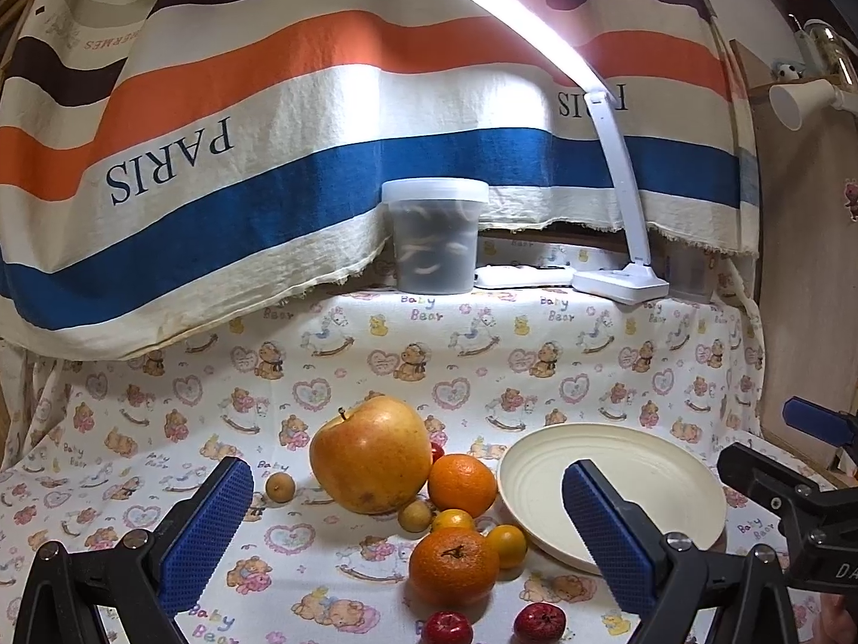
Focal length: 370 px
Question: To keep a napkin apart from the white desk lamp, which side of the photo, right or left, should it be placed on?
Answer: Left

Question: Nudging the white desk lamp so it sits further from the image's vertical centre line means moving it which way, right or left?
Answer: Right

